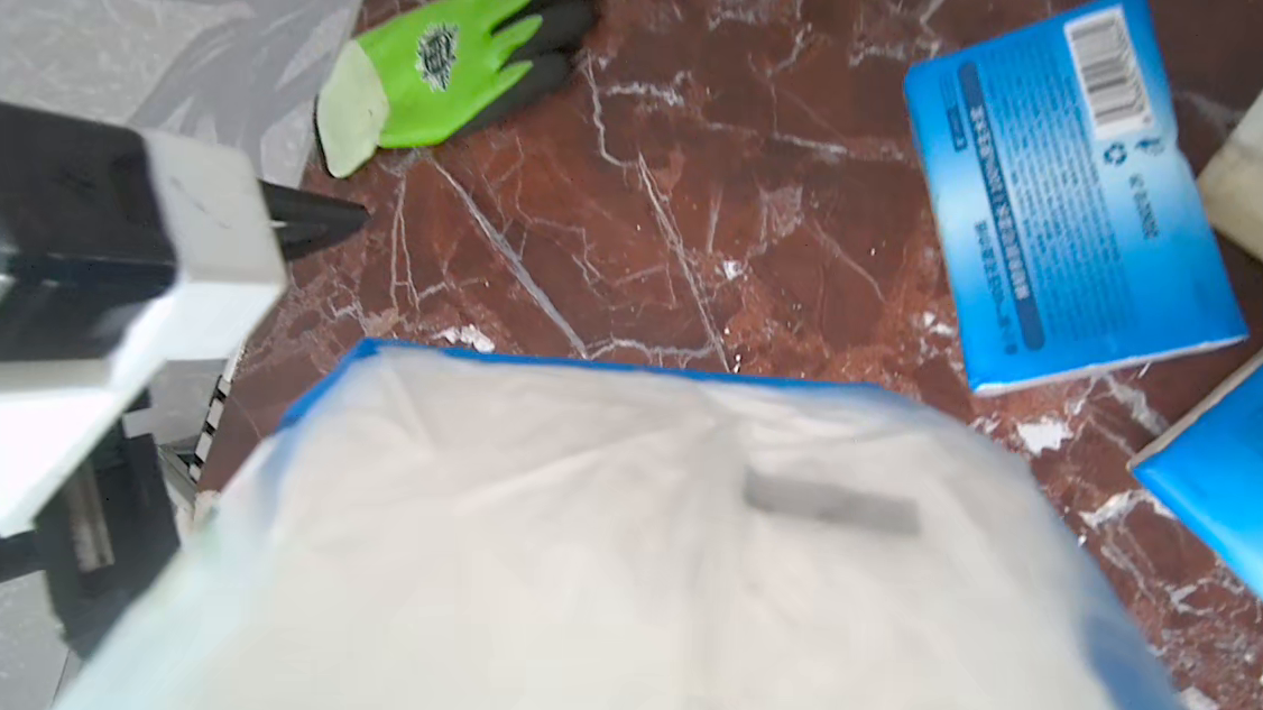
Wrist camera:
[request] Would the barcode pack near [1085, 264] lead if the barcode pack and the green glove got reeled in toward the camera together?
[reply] Yes.
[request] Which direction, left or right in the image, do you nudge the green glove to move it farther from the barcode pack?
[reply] Left.
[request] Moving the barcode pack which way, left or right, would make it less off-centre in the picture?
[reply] Left.
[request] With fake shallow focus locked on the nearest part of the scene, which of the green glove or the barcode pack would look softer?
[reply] The green glove.
